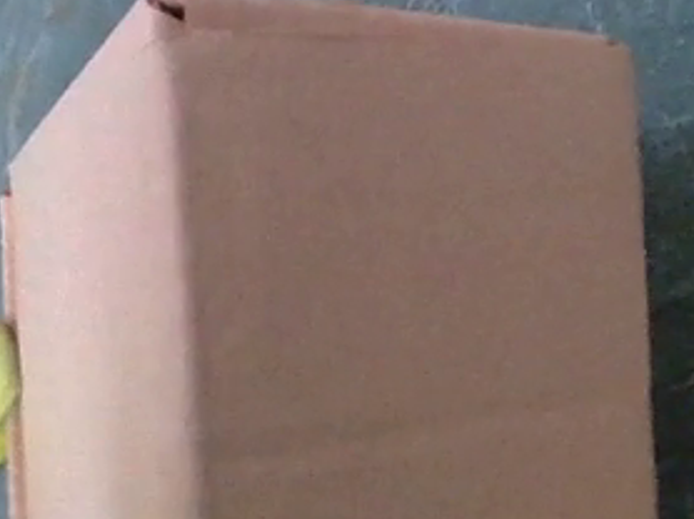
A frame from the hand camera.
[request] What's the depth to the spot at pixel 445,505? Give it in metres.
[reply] Around 0.071 metres.
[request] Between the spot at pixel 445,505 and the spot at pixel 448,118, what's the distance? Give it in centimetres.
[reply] Estimated: 2.9 centimetres.
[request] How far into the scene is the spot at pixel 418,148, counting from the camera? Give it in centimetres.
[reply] 7.2 centimetres or so.
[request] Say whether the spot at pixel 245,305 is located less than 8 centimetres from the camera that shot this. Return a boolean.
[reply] True
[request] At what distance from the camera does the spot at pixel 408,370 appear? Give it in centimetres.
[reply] Approximately 7.1 centimetres.
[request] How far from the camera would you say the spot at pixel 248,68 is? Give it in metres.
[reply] Approximately 0.066 metres.
